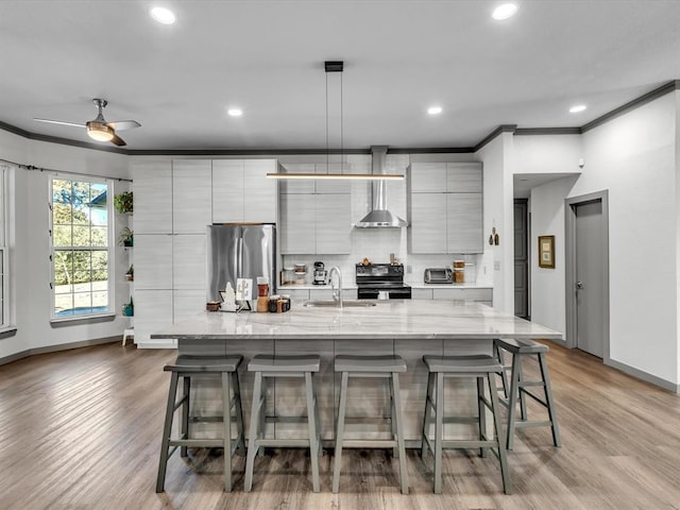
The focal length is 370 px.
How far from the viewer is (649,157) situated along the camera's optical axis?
148 inches

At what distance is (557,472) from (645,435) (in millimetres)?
1003

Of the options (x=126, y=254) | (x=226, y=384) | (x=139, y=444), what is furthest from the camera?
(x=126, y=254)

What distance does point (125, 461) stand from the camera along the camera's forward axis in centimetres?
245

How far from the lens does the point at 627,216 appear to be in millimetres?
4047

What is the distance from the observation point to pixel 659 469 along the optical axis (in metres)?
2.32

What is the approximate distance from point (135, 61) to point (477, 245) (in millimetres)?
4514

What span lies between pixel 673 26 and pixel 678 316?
249 cm

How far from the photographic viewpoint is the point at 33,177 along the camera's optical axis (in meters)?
4.96

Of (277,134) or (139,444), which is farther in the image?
(277,134)

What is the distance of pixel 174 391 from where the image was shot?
7.15 feet

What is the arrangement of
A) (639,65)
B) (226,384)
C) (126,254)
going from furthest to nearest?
1. (126,254)
2. (639,65)
3. (226,384)

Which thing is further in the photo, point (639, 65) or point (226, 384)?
point (639, 65)

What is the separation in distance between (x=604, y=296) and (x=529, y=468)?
297 centimetres

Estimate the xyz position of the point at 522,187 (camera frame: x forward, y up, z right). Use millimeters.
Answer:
(5773, 1042, 2815)

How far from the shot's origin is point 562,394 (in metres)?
3.52

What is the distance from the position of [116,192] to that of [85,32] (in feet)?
11.1

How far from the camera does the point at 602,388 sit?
3.66 meters

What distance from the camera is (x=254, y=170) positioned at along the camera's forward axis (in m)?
5.12

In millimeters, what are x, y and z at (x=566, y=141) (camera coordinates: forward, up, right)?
(4824, 1461, 2928)

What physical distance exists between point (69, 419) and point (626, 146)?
5990mm

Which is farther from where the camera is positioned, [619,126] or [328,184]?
[328,184]

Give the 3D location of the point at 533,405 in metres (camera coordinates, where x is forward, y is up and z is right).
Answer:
(3.26, -1.31, 1.69)
